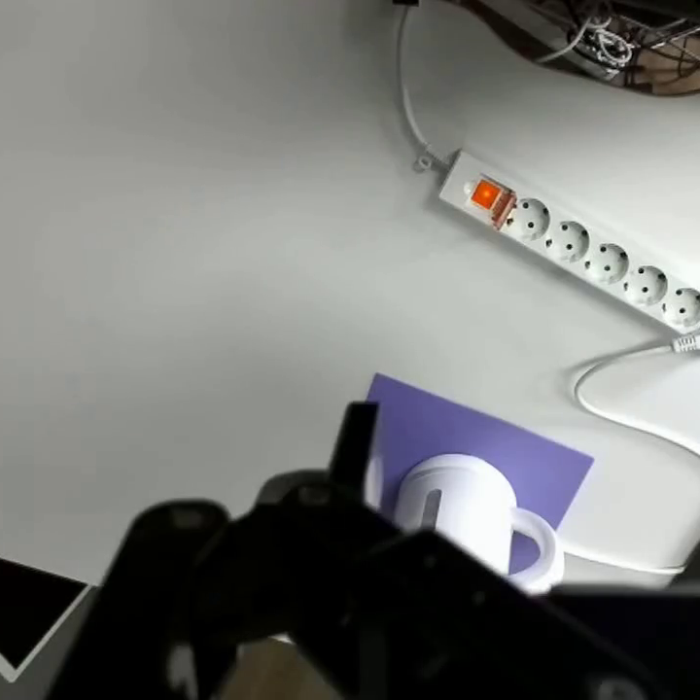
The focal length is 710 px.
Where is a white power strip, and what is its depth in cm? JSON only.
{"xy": [626, 270], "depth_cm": 68.0}
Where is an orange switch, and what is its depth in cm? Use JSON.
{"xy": [488, 191], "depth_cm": 65.9}
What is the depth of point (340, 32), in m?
0.643
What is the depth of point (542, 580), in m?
0.686
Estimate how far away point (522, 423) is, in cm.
78.3
